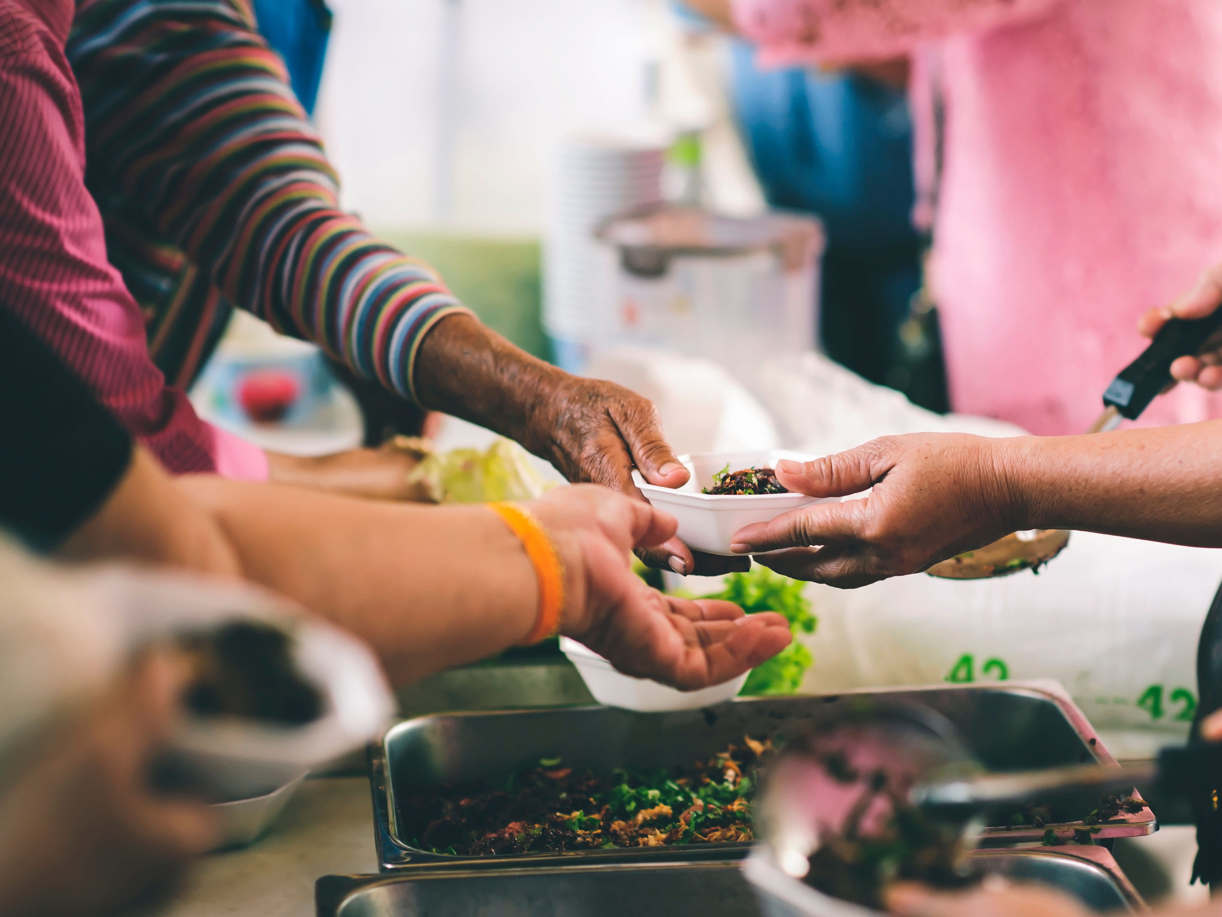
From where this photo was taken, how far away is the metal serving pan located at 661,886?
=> 0.924 m
